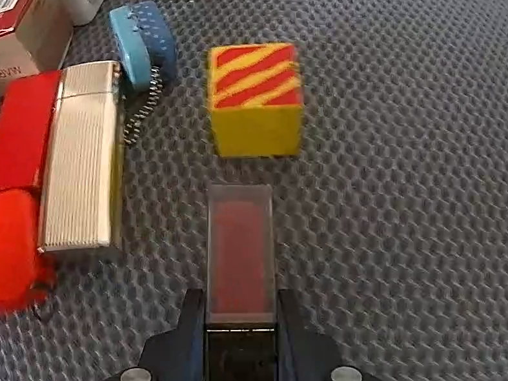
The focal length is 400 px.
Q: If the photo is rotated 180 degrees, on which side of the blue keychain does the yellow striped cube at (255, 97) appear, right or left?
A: left
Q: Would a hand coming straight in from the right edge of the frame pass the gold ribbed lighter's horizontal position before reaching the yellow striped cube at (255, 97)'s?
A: no
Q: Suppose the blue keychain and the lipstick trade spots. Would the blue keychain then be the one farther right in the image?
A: yes
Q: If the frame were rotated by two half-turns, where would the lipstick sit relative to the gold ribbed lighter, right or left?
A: right
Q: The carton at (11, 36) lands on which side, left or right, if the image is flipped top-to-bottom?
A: left
